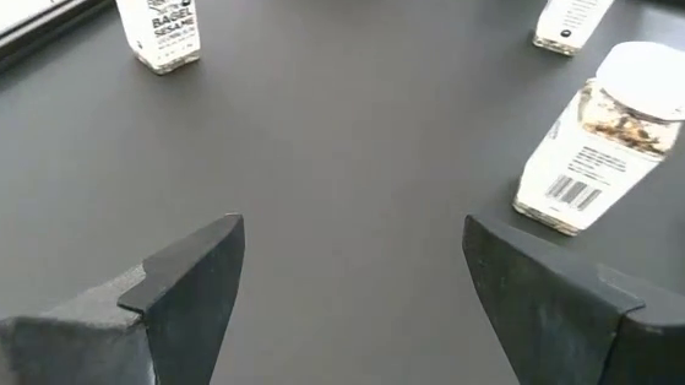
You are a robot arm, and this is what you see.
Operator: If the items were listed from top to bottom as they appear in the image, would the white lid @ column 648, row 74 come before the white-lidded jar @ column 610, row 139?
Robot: yes
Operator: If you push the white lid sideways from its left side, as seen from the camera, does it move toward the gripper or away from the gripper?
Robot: away from the gripper
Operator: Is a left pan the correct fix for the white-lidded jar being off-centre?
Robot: no
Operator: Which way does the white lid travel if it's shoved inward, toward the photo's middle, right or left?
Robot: left
